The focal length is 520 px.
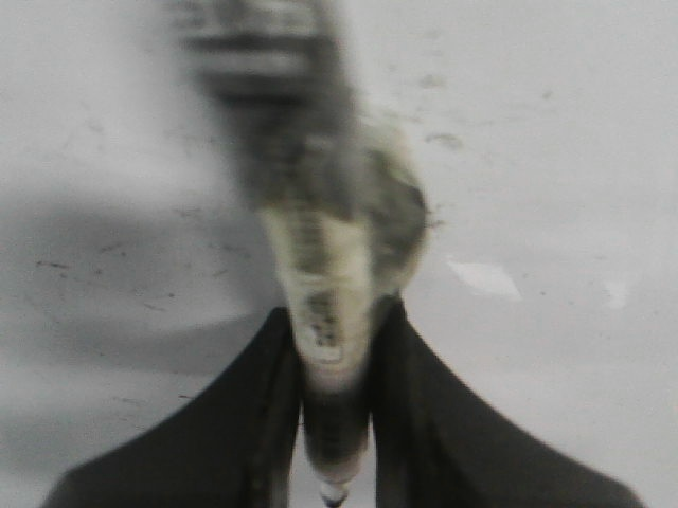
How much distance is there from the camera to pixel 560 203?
10.2cm

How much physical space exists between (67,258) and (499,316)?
3.86 inches

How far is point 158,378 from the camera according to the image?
0.136 m

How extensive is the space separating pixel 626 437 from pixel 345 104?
0.114 metres

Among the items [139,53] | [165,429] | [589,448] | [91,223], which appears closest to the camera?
[165,429]

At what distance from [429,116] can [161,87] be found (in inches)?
1.93

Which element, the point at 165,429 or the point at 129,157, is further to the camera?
the point at 129,157

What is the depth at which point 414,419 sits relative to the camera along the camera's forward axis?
76mm

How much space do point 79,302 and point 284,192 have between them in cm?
6.3

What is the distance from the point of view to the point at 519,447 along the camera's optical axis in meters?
0.069

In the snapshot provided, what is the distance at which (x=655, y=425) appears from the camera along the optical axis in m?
0.133

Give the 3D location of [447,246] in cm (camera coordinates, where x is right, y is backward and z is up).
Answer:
(2.3, -10.9, -0.3)

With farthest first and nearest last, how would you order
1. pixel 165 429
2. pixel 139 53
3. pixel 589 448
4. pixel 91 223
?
pixel 589 448
pixel 91 223
pixel 139 53
pixel 165 429

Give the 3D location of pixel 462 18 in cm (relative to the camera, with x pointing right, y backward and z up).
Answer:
(2.0, -8.5, 3.5)

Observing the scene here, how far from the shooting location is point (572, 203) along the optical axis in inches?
4.01

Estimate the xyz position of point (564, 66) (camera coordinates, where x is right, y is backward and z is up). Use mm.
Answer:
(38, -88, 28)

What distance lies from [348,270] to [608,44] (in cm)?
5.8

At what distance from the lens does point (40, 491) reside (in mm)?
165

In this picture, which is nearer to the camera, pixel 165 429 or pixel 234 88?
pixel 165 429

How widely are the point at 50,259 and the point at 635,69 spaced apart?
12.3cm

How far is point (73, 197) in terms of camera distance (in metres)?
0.108

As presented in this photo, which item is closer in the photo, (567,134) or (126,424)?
(567,134)

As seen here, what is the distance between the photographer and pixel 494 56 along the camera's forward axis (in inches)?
3.47
